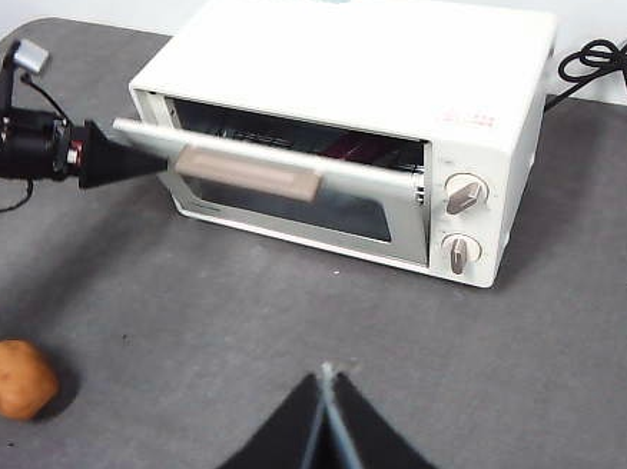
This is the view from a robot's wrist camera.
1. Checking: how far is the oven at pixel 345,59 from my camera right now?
around 60.9cm
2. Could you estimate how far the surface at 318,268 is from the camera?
around 70.2cm
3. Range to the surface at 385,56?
around 60.4cm
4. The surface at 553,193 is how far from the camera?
around 74.2cm
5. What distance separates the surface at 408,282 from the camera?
around 67.6cm
